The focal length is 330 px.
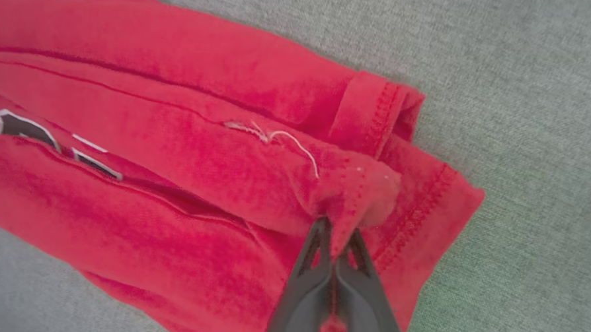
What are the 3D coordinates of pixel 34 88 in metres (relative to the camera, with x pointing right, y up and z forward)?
(-0.114, 0.034, 0.152)

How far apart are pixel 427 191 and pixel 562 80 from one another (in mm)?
69

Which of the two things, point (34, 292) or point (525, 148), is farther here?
point (34, 292)

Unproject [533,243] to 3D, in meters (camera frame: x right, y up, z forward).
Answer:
(0.092, -0.030, 0.116)

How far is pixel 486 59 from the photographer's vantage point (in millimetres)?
119

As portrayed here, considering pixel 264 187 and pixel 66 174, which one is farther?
pixel 66 174

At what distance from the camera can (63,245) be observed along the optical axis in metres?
0.151

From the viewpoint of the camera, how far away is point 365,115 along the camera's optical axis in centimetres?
11.0

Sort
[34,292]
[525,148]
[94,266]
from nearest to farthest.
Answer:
[525,148]
[94,266]
[34,292]

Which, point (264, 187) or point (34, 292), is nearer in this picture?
point (264, 187)

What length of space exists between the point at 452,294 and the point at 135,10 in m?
0.175

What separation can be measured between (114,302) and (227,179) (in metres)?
0.099

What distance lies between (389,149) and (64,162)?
144 millimetres

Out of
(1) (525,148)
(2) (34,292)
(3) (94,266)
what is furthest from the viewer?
(2) (34,292)

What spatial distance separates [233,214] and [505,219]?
0.351ft

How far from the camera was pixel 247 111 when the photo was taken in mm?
123

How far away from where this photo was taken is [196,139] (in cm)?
13.0

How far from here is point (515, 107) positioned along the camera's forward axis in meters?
0.117

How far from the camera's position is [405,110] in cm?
11.8

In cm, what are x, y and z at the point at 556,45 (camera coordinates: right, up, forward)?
(10.0, 4.6, 11.4)

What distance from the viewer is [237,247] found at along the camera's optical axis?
0.133 meters

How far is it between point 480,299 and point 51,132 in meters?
0.200

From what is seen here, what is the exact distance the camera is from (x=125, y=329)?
0.555ft
